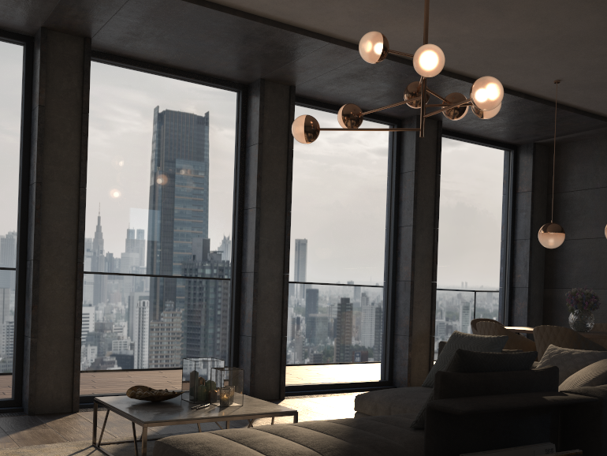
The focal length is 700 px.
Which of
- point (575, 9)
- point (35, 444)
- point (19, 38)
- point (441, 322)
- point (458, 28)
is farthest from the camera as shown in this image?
point (441, 322)

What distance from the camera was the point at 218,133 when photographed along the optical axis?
6.75 meters

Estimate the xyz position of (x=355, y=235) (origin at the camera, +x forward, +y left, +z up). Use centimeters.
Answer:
(751, -56, -8)

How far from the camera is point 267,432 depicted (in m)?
3.11

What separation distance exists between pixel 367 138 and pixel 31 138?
3.44 m

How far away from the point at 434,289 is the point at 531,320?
67.6 inches

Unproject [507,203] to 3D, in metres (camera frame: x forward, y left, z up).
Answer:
(8.79, -2.59, 0.32)

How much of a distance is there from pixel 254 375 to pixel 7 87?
3.16 m

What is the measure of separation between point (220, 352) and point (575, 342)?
10.6ft

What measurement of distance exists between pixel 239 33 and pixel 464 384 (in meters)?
3.63

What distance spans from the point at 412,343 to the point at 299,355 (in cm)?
132

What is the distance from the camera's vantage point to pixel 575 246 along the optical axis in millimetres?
8356

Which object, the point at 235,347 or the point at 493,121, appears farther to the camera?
the point at 493,121

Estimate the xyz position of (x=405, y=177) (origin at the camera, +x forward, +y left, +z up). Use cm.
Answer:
(773, -113, 56)

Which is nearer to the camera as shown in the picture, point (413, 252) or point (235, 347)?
point (235, 347)

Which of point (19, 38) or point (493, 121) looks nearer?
point (19, 38)

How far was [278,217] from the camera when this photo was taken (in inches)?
264

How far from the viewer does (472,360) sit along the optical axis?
306 cm

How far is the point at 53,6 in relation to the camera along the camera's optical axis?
17.4 feet

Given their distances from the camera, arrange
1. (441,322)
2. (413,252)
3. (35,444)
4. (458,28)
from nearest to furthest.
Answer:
1. (35,444)
2. (458,28)
3. (413,252)
4. (441,322)

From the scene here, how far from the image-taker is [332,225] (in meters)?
7.36

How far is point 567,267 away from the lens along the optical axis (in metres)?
8.41

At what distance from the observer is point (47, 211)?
221 inches
